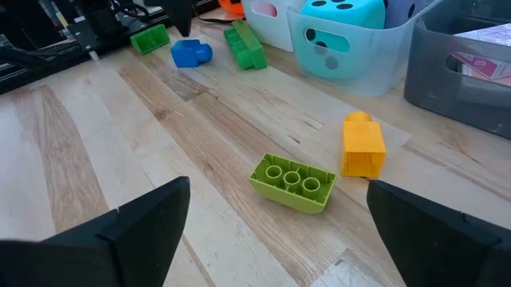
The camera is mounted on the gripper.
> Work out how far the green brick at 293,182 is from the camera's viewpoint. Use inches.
Close to 8.4 inches.
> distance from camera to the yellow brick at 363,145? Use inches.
Estimated at 8.2 inches.
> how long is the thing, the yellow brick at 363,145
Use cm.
5.9 centimeters end to end.
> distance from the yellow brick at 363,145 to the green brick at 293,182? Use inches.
I'd say 2.5 inches.
